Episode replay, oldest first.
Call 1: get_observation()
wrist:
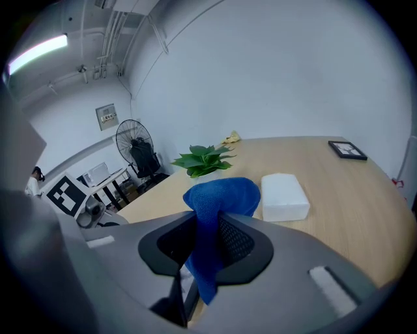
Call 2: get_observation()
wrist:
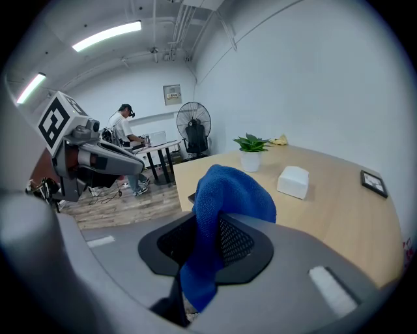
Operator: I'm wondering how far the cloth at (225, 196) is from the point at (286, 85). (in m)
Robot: about 1.12 m
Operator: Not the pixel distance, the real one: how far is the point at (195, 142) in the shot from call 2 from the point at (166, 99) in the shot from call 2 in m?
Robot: about 1.52 m
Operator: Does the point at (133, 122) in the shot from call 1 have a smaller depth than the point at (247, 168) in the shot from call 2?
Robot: no
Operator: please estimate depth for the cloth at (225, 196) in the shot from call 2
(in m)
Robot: about 0.10 m
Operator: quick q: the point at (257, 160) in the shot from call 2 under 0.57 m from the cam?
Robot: yes
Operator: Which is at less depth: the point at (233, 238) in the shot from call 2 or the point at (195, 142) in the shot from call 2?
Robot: the point at (233, 238) in the shot from call 2
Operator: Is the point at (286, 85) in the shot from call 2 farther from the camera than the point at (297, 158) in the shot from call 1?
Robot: yes
